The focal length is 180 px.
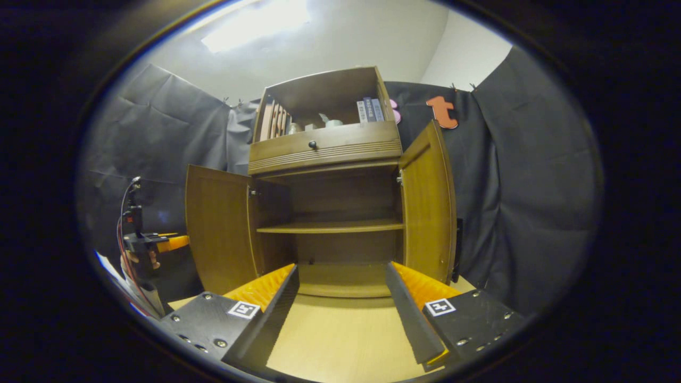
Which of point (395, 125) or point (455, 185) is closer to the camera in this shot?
point (395, 125)

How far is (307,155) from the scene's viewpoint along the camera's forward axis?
0.534m

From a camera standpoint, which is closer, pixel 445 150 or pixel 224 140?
pixel 445 150

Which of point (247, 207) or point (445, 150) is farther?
point (247, 207)

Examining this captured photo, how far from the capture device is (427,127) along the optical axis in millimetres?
239

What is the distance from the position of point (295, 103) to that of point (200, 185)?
68.1 cm

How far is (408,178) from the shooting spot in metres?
0.415

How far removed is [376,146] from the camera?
49.4 cm

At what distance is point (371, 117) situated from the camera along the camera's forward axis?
68.0 centimetres

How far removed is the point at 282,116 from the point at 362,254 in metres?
0.957

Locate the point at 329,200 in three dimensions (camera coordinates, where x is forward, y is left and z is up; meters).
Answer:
(0.881, 0.062, -0.027)

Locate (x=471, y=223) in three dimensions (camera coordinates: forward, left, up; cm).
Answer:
(69.4, -67.9, -16.6)

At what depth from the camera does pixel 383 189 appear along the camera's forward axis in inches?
33.04

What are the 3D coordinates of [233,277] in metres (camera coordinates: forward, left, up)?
(0.418, 0.358, -0.308)

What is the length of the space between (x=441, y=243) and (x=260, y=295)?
0.261 metres

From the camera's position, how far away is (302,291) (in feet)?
1.928

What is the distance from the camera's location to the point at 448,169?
8.04 inches

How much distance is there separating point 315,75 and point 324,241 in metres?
0.962

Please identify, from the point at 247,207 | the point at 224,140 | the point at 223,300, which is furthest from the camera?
the point at 224,140

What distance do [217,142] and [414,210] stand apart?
1.083m

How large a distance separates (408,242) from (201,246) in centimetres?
58.1

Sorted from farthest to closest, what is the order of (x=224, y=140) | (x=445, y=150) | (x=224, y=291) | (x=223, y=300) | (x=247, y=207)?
(x=224, y=140) → (x=247, y=207) → (x=224, y=291) → (x=445, y=150) → (x=223, y=300)

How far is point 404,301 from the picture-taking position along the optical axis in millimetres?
90
